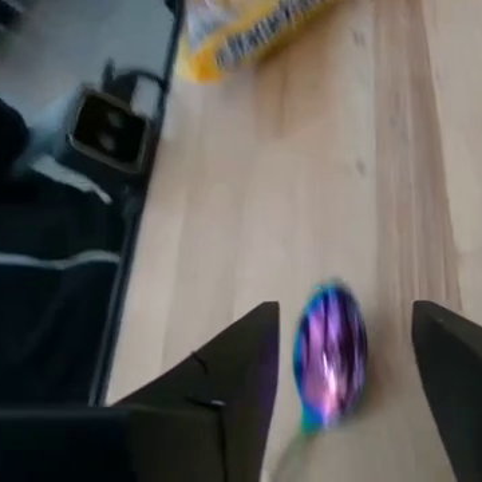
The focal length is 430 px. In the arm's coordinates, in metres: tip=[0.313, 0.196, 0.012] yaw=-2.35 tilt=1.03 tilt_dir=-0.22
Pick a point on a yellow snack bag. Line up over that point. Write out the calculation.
Yellow snack bag: at (234, 34)
Going straight down, the gripper lands at: (371, 325)
Error right in the picture ≈ -0.054 m
Error up in the picture ≈ 0.144 m
Picture right, in the arm's axes = (cos(yaw), sin(yaw)) = (cos(-2.35), sin(-2.35)) = (-0.703, -0.711)
Picture up, in the arm's axes = (-sin(yaw), cos(yaw)) = (0.711, -0.703)
Move = error right * picture right + error up * picture up = -0.054 * (-0.703, -0.711) + 0.144 * (0.711, -0.703) = (0.140, -0.063) m
Target = tip + move = (0.313, 0.196) + (0.140, -0.063) = (0.453, 0.133) m
Length of the move = sqrt(0.140^2 + (-0.063)^2) = 0.154 m
Lined up already (within 0.02 m)? 0.154 >= 0.02, so no
